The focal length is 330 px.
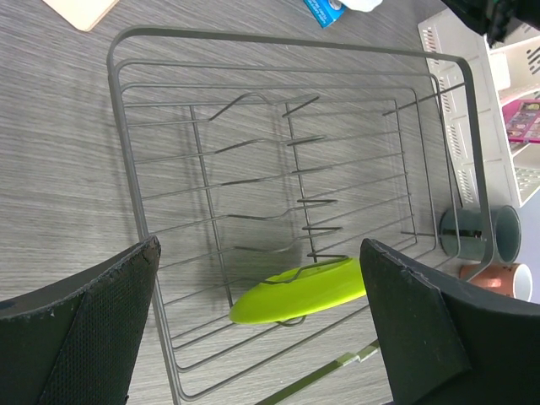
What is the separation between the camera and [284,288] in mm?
247

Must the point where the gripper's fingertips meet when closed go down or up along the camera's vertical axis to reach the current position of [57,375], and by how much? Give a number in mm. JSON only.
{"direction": "down", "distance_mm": 21}

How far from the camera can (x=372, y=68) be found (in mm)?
466

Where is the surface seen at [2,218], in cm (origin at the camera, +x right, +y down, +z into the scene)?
(-19.3, 1.0, 23.5)

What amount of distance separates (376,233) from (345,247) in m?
0.06

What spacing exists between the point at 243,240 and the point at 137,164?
5.00 inches

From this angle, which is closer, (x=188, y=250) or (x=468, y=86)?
(x=188, y=250)

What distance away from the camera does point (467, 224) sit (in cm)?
50.5

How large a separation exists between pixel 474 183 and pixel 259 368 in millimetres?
464

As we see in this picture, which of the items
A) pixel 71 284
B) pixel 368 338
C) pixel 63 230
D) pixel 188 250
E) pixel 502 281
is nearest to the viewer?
pixel 71 284

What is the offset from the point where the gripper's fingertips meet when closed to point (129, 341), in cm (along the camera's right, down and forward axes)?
(-4.6, 3.0, -3.4)

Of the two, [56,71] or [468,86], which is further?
[468,86]

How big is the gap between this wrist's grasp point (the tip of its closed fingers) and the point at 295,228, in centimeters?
23.4

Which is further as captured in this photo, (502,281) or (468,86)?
(502,281)

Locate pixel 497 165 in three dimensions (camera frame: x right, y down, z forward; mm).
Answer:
(359, -61, 519)

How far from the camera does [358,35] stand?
17.80 inches

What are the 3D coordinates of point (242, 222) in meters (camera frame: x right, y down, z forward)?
(-0.029, 0.019, 0.343)

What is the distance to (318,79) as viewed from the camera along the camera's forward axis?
0.41 metres

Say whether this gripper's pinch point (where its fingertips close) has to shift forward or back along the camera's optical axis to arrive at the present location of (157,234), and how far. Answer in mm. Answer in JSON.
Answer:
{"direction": "forward", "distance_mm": 145}

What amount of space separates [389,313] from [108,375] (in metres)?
0.09

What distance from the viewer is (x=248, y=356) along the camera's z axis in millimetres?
342

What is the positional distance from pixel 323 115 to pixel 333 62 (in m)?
0.07

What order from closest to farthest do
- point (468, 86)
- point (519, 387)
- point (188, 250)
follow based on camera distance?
point (519, 387) → point (188, 250) → point (468, 86)

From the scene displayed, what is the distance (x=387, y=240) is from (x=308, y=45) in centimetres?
28.0

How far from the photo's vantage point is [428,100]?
541 mm

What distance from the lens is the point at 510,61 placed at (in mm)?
662

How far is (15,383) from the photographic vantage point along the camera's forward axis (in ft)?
0.21
